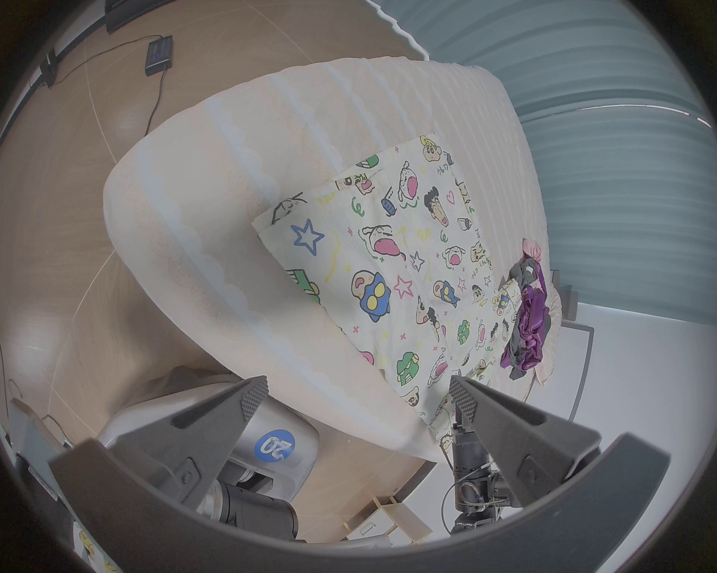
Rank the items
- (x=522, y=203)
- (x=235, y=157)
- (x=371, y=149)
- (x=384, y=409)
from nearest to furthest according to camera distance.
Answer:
(x=235, y=157)
(x=371, y=149)
(x=384, y=409)
(x=522, y=203)

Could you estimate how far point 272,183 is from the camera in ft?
0.472

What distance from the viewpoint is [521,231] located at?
52.7cm

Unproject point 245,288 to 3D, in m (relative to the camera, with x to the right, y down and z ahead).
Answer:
(-0.089, 0.002, 0.142)

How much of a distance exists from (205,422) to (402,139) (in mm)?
317

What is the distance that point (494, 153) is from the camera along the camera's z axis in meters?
0.391

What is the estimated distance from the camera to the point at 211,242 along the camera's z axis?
124mm

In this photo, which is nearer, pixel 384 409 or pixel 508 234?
pixel 384 409

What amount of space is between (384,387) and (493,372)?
48.3 cm

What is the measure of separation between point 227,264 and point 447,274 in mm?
285

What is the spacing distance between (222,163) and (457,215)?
32.3 centimetres

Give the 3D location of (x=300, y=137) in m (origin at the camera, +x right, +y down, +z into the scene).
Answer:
(-0.054, -0.141, 0.151)

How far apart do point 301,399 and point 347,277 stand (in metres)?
0.136

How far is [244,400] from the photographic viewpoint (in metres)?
0.067

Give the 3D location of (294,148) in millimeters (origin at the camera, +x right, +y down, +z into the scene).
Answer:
(-58, -127, 150)

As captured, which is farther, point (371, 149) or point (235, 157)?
point (371, 149)

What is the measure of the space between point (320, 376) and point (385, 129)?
30.1 centimetres

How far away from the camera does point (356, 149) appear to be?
0.604 ft

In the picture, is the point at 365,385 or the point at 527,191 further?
the point at 527,191

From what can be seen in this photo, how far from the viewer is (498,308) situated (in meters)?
0.408

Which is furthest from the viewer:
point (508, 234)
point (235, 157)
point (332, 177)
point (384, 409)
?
point (508, 234)

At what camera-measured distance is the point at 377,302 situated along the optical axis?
0.190 metres

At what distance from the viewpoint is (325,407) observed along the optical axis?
196 millimetres
